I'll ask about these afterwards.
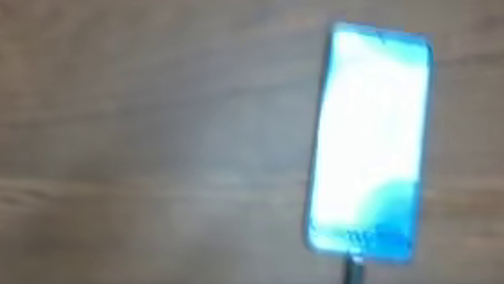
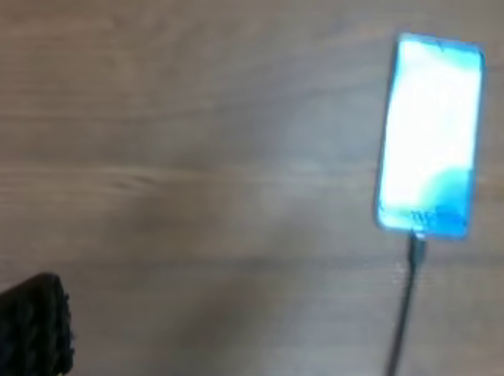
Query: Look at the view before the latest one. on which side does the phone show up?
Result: right
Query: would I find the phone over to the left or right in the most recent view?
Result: right
